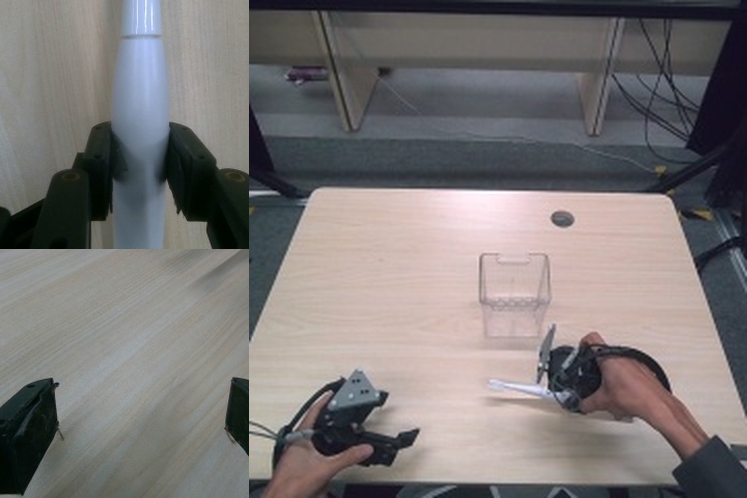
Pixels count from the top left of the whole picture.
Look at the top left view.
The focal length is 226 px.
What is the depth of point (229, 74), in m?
0.117
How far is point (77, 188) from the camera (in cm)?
6.3
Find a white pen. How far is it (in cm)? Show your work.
Position in the image: (139, 104)
Endpoints: (111, 124), (168, 124)
Span in the image = 168 - 111 = 57 px
Actual span ~ 2.2 cm
Depth = focal length * actual span / span in the image = 226 * 2.2 / 57 = 8.7 cm
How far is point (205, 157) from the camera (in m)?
0.072
